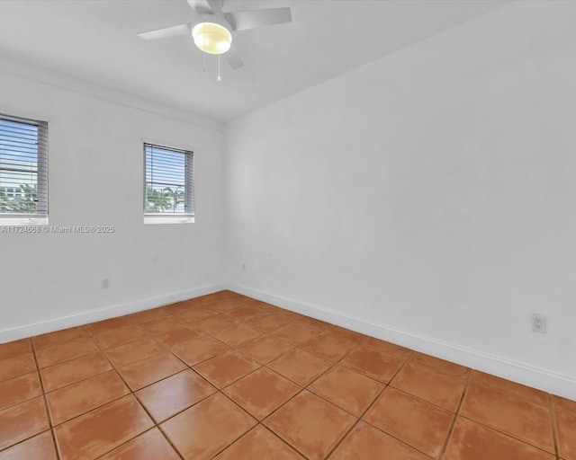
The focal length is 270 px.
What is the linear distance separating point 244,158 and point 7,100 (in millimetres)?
2500

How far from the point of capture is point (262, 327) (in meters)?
2.94

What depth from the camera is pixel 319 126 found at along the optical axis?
3.07 metres

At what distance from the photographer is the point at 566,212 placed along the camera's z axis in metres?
1.77

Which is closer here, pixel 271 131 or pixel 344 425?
pixel 344 425

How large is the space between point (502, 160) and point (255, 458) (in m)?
2.49

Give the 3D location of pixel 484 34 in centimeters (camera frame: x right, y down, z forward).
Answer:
(149, -148, 203)

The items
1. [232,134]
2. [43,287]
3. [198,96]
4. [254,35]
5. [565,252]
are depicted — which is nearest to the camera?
[565,252]

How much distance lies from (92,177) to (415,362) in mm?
3792

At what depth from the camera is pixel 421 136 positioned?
235cm

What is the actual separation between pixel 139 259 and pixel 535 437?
3901 millimetres

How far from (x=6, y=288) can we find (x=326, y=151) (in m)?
3.48

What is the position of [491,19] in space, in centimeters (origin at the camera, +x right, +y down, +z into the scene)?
(151, -157, 199)

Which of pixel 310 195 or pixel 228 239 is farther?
pixel 228 239

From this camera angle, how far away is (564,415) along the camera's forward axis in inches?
64.1

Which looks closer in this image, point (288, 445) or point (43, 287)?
point (288, 445)

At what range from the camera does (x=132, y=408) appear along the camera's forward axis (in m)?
1.69

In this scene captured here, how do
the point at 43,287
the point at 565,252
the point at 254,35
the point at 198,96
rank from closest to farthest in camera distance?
the point at 565,252 < the point at 254,35 < the point at 43,287 < the point at 198,96

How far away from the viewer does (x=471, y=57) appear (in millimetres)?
2090

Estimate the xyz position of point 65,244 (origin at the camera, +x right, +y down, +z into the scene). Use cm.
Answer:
(-241, 16, 290)

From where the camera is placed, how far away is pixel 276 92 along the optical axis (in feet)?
10.7

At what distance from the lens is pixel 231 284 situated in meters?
4.33

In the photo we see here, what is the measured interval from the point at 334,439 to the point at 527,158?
2.23 meters
